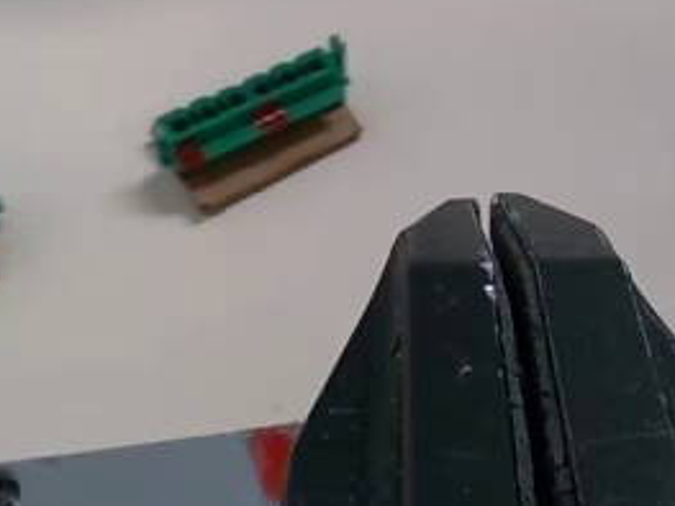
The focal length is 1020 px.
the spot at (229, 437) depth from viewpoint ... 127 mm
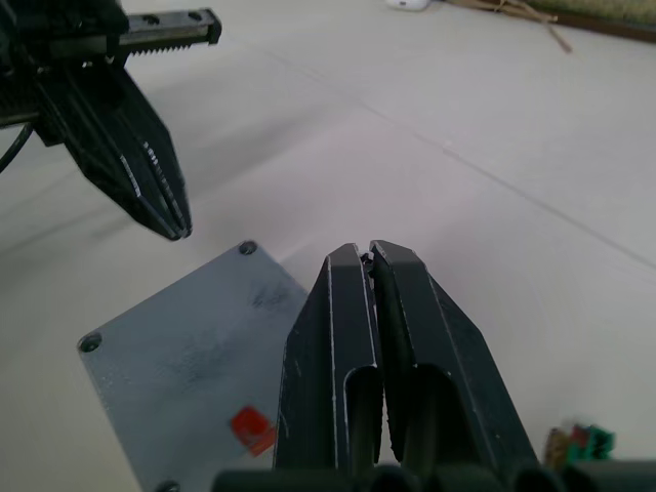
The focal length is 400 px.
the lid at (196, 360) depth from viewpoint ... 134 mm
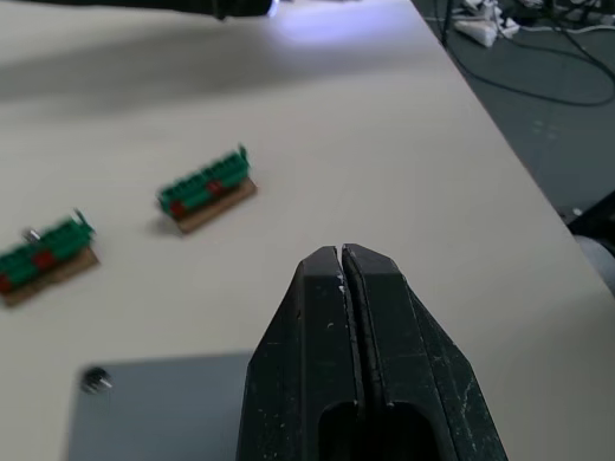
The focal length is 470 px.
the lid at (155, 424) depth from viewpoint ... 104 mm
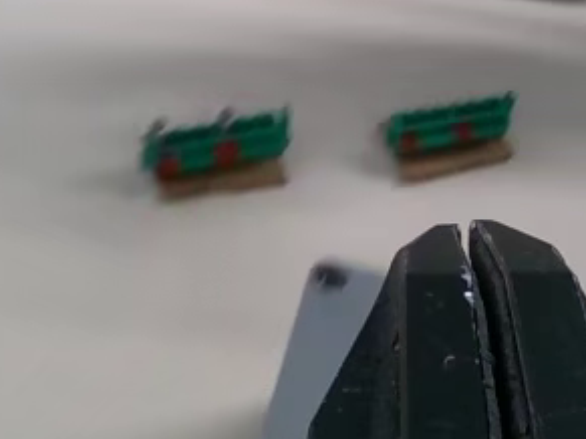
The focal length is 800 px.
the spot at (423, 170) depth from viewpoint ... 253 mm
